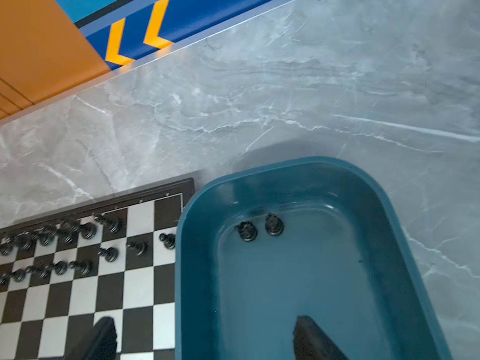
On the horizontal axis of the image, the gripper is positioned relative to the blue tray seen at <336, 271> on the left.
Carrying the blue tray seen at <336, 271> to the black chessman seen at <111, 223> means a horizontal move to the left in the frame.
